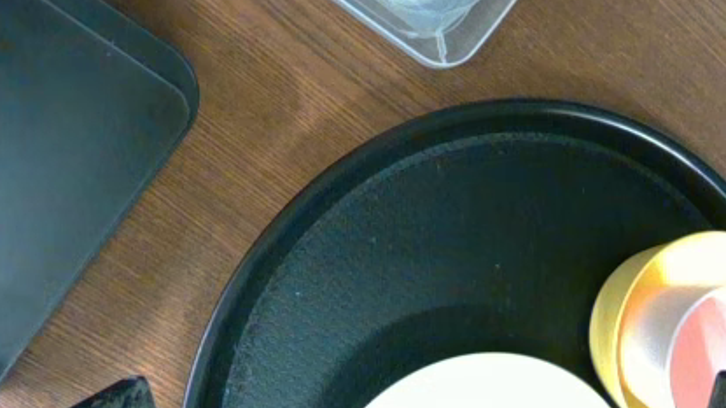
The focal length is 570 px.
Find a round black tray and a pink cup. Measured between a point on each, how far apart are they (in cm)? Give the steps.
Round black tray: at (438, 256), depth ≈ 30.7 cm
Pink cup: at (705, 331), depth ≈ 24.6 cm
Difference across the image ≈ 12.0 cm
Depth difference = 30.7 − 24.6 = 6.1 cm
Straight-line distance = √(difference across the image² + depth difference²) = √(12.0² + 6.1²) = 13.5 cm
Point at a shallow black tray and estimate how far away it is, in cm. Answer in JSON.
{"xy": [37, 98], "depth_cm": 26.0}
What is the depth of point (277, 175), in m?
0.289
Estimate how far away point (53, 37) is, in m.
0.262
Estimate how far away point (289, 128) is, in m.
0.292
